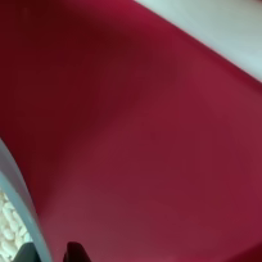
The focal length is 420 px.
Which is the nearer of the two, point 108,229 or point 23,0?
point 23,0

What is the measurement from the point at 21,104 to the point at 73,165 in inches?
0.92

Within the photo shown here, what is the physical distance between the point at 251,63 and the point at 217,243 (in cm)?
5.9

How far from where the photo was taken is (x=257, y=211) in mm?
139

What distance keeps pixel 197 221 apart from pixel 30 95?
0.215 ft

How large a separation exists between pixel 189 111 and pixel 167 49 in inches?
0.75

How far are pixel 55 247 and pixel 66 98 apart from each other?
48 millimetres

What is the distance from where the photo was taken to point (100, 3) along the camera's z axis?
0.106 m

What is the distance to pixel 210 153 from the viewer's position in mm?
128

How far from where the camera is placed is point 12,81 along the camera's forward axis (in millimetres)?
107

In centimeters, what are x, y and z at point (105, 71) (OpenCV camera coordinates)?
(-0.7, -1.6, 11.2)

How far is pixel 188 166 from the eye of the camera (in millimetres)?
128

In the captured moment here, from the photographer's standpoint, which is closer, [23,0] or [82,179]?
[23,0]

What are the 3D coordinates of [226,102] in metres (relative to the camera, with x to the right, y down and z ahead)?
(0.026, -0.008, 0.123)

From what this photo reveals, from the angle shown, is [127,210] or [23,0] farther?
[127,210]

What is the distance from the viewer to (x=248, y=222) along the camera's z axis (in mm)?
140

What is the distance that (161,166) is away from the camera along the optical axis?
0.126m

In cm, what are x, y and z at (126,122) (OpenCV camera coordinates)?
(-0.2, -0.2, 11.9)

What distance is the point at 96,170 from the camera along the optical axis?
0.399 feet

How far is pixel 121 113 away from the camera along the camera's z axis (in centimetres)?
11.7
